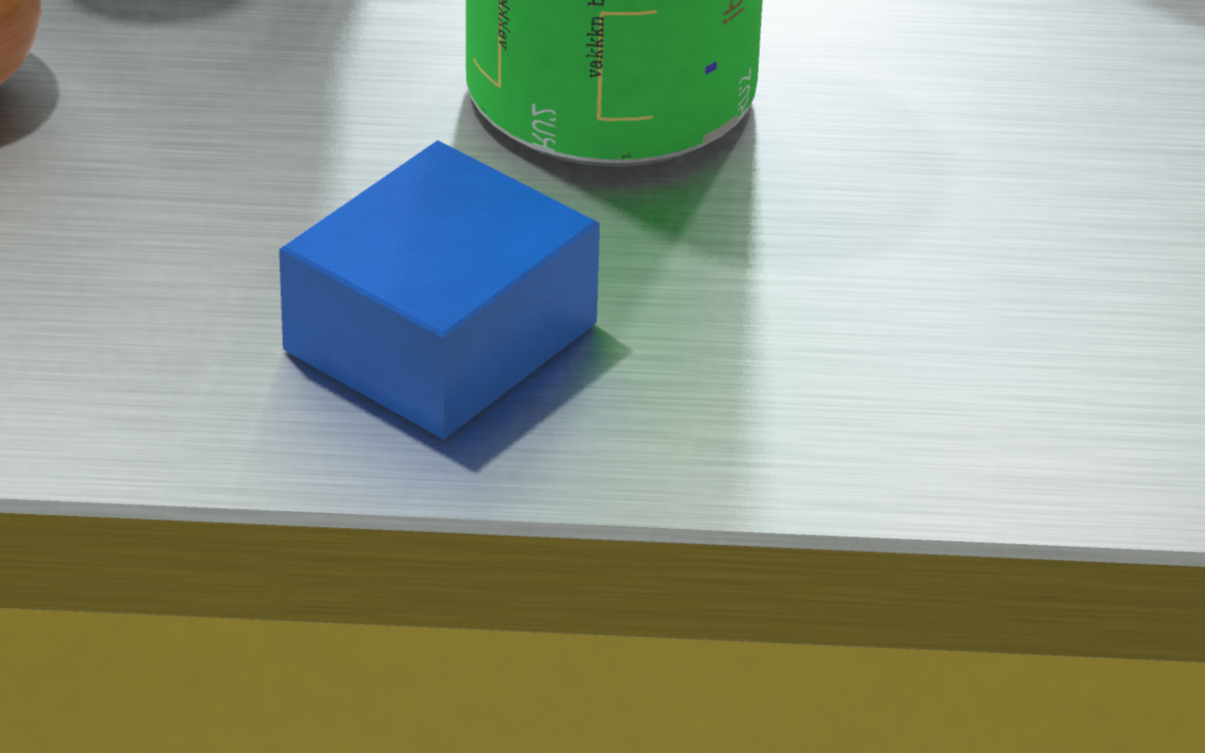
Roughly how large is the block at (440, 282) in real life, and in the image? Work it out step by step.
True size ≈ 5.9 cm
Endpoints: (324, 372), (552, 198)
Size in pixels = sqrt((552 - 324)^2 + (372 - 198)^2) = 287 px
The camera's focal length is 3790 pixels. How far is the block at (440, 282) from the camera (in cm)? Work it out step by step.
Depth = focal length * true size / size in pixels = 3790 * 5.9 / 287 = 77.9 cm
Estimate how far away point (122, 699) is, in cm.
188.0
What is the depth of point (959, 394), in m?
0.78
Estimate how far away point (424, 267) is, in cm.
76.3
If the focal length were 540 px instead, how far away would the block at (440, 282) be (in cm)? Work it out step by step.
Depth = focal length * true size / size in pixels = 540 * 5.9 / 287 = 11.1 cm
